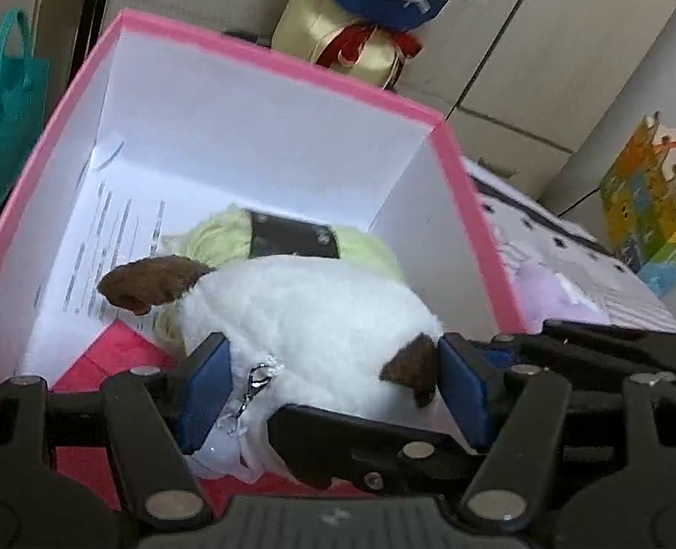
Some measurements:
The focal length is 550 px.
What is the depth value of the colourful carton at 654,212?
A. 1576 millimeters B. 791 millimeters C. 397 millimeters D. 199 millimeters

B.

Relative to the box at 251,116, how far back does the point at 483,109 sit?
A. 225 millimeters B. 413 millimeters C. 761 millimeters D. 1401 millimeters

C.

Which is nearer to us in this shot, the point at 595,106 or the plush at 318,322?
A. the plush at 318,322 B. the point at 595,106

A.

depth of the point at 426,191
A. 155 millimeters B. 686 millimeters C. 326 millimeters

C.

